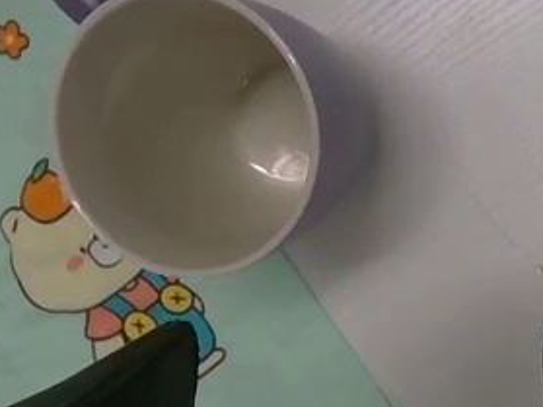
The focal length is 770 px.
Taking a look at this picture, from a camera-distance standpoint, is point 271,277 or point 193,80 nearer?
point 193,80

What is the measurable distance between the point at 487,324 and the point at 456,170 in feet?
0.21

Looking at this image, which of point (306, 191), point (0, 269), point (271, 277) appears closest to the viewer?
point (306, 191)

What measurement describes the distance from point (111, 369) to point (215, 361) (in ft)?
0.75

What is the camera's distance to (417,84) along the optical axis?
0.30 meters

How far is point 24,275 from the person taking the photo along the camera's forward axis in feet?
1.22

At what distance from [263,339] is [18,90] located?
0.505ft

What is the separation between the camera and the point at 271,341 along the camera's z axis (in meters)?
0.33

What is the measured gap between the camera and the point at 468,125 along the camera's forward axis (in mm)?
292

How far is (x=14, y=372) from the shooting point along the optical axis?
15.05 inches

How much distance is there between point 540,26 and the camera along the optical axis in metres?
0.28

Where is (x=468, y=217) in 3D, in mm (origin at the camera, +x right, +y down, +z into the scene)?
(77, 5, 297)

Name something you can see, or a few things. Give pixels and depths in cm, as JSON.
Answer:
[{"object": "mug", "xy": [180, 131], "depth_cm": 29.4}]

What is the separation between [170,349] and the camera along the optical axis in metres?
0.13

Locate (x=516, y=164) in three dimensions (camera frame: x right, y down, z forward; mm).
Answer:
(94, -15, 287)

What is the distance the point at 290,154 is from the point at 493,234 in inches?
3.48

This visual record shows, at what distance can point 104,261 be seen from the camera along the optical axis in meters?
0.36

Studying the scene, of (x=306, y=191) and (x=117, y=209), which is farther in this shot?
(x=117, y=209)
